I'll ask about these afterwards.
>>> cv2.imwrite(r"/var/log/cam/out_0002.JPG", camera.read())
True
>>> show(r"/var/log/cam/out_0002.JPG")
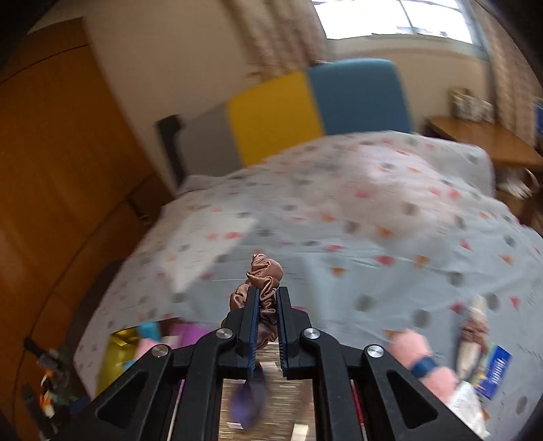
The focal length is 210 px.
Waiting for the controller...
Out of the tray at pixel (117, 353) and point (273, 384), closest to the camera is point (273, 384).
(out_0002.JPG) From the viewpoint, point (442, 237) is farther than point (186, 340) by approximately 2.7 inches.
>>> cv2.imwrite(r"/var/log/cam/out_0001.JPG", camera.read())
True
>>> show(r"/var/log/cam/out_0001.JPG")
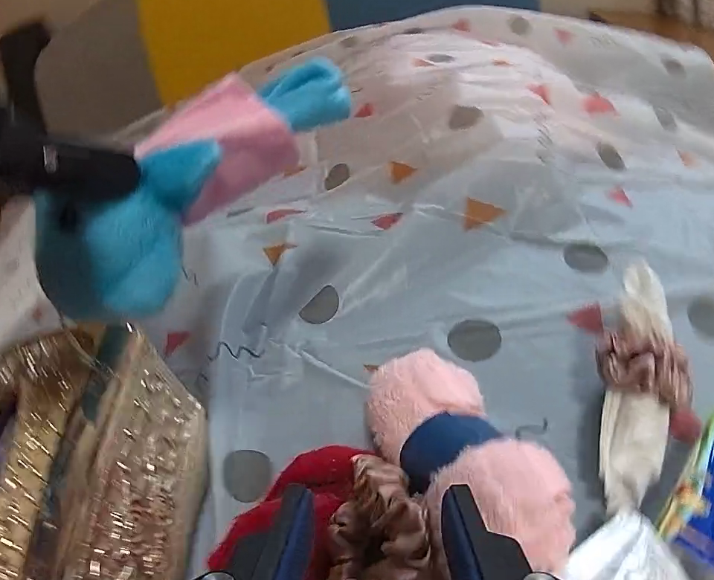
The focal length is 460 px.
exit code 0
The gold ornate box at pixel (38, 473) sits 5.1 inches from the camera.
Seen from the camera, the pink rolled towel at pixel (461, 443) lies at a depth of 6.5 inches.
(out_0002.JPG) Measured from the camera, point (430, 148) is 17.1 inches away.
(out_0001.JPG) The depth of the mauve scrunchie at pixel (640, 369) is 6.7 inches.
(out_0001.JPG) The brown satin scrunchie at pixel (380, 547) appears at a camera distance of 5.7 inches.
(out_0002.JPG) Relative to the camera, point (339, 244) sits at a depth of 16.4 inches.
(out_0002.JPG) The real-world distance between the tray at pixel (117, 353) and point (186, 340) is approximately 15.2 inches.
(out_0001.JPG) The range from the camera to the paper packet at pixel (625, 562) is 4.8 inches.
